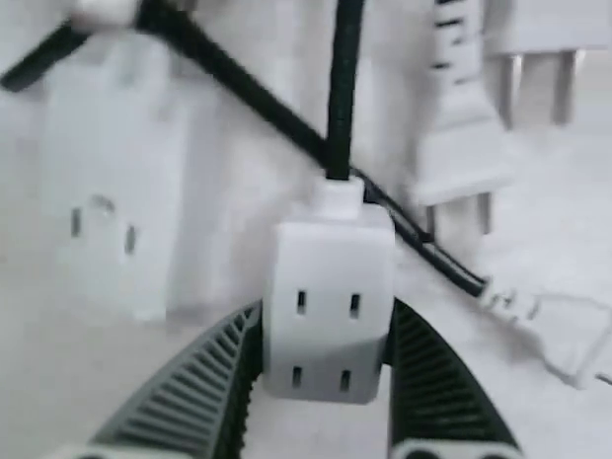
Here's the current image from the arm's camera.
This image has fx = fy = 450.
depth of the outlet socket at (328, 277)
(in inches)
About 3.8 inches
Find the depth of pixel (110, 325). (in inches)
About 4.4 inches
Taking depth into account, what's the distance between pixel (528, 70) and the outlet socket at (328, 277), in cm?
About 6.0 centimetres
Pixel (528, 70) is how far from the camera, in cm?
About 9.4 centimetres
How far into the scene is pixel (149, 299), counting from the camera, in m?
About 0.102 metres
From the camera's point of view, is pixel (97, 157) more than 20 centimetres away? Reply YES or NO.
NO
